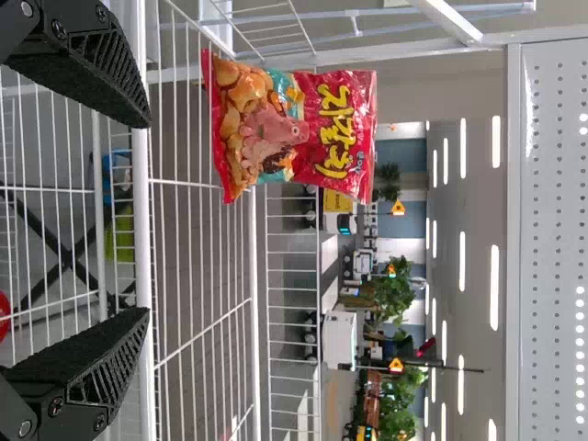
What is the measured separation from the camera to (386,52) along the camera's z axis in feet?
1.565

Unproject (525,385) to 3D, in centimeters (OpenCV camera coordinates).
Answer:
(29.6, 21.5, 45.4)

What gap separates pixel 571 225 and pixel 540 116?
13.9 centimetres

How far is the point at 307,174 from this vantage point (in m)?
0.449

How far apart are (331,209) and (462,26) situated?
4302 mm

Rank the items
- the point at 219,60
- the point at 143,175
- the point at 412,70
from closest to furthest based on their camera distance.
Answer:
the point at 143,175, the point at 219,60, the point at 412,70

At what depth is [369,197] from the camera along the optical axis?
491mm

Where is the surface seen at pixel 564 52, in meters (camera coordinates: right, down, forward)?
(0.327, -0.198, 0.431)

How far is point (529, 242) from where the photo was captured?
1.468 feet

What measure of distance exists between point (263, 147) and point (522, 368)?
427 mm

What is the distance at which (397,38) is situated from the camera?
1.411 meters

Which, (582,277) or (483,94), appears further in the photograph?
(483,94)

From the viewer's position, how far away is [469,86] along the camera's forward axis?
1503mm

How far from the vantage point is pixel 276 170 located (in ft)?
1.423

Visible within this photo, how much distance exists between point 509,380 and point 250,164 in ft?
1.393

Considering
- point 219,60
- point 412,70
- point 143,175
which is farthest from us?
point 412,70

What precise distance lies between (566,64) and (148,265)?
51.9 cm

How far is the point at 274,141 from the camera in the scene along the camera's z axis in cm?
40.6

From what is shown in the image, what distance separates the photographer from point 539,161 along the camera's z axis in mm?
441

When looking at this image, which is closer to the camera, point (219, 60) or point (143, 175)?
point (143, 175)

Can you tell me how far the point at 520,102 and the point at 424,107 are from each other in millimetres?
1445

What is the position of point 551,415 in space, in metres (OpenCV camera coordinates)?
(0.325, 0.251, 0.450)
